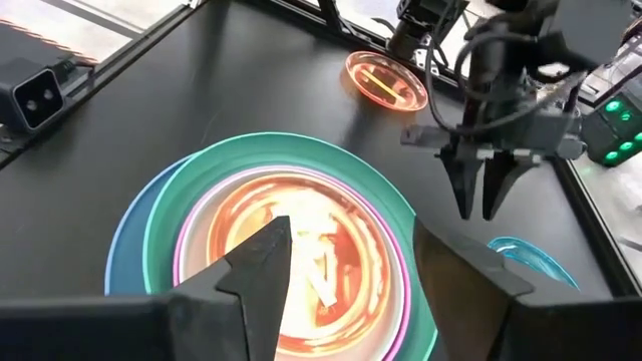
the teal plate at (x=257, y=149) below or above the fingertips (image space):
Above
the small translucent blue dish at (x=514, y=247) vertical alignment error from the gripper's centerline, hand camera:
175 mm down
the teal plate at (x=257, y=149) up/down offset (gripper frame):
27 mm down
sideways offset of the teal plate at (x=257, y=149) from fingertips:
74 mm to the left
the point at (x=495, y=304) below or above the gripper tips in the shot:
Below
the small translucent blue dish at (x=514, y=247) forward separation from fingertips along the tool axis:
274 mm
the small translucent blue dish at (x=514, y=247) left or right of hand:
Right
